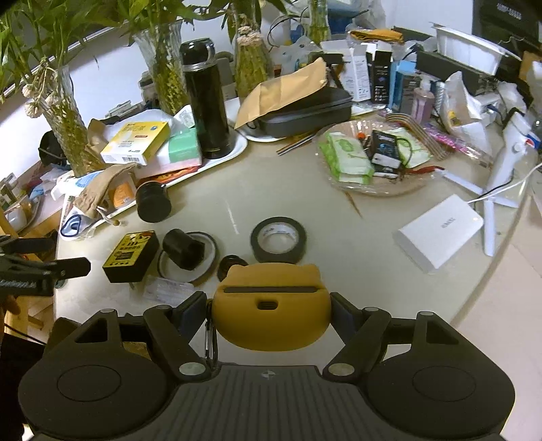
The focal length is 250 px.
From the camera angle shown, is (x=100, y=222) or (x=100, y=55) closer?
(x=100, y=222)

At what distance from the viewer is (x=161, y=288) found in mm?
303

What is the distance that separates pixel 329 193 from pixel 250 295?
0.32 meters

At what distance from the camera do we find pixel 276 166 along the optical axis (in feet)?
1.51

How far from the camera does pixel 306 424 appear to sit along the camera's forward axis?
3.9 cm

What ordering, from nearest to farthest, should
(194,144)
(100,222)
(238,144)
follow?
1. (100,222)
2. (194,144)
3. (238,144)

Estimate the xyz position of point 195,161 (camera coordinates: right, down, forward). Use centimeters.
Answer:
(-13.7, -14.0, 45.6)

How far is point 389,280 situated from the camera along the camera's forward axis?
0.29 metres

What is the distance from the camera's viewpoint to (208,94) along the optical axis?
39.3 centimetres

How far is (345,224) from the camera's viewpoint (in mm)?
355

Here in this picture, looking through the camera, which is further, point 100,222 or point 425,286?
point 100,222

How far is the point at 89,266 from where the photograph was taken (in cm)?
20.9

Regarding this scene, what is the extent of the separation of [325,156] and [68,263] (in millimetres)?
409

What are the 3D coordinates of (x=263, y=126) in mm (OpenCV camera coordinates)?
(-10, -219, 477)

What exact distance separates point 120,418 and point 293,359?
23.8cm

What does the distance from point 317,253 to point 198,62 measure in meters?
0.36

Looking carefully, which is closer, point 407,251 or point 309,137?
point 407,251

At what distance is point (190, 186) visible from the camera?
17.69 inches

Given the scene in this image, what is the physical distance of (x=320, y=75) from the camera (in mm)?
382

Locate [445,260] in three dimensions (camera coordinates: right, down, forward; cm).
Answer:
(23.2, 3.2, 27.2)

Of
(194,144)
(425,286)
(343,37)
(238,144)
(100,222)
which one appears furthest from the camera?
(343,37)

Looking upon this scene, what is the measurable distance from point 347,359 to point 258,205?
350 mm

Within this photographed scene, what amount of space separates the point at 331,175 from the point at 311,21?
1.834 ft
